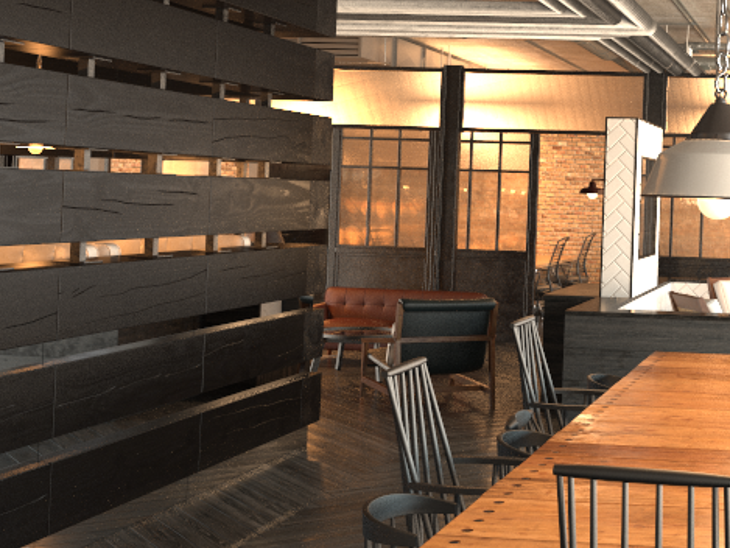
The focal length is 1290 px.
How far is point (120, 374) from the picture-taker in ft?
20.2

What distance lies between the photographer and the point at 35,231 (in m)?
5.50

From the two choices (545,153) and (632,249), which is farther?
(545,153)

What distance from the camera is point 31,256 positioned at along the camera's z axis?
6.50 meters

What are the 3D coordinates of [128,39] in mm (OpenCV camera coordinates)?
(-978, -1020, 6004)

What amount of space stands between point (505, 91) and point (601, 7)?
4569 millimetres

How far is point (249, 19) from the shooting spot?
7.45 m

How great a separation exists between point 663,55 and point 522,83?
2060mm

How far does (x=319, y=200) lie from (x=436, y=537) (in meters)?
5.22

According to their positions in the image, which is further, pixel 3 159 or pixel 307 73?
pixel 3 159

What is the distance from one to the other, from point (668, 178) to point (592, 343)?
17.4 ft

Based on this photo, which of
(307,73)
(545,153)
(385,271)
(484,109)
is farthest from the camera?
(545,153)

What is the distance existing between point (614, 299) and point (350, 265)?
5.57m

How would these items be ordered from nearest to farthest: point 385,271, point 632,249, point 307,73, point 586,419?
point 586,419 → point 307,73 → point 632,249 → point 385,271

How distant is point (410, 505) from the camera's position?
3692 millimetres

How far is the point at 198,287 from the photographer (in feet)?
22.1

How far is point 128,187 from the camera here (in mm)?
6094

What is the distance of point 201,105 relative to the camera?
6645 millimetres

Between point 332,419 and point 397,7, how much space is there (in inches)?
109

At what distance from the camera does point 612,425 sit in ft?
14.1

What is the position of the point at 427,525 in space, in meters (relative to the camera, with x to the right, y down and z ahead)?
(0.19, 0.72, 3.88)

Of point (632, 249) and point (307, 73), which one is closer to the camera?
point (307, 73)

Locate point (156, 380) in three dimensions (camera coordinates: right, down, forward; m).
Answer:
(-0.89, 0.47, 6.44)
